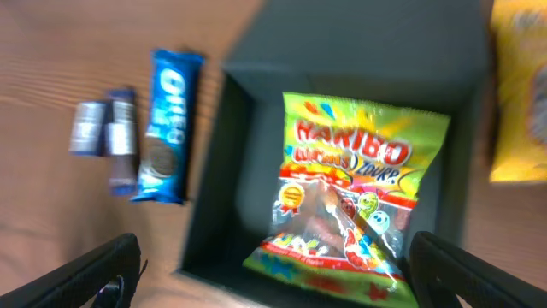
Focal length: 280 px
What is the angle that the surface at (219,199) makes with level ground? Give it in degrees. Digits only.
89
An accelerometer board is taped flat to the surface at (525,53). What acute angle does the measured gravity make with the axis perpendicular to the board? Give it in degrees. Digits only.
27
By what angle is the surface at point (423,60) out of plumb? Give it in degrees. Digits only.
64
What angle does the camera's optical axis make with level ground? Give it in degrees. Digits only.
68
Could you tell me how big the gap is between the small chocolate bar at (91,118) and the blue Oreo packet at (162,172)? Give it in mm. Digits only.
96
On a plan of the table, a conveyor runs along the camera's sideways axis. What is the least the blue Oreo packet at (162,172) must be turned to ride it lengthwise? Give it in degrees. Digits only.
87
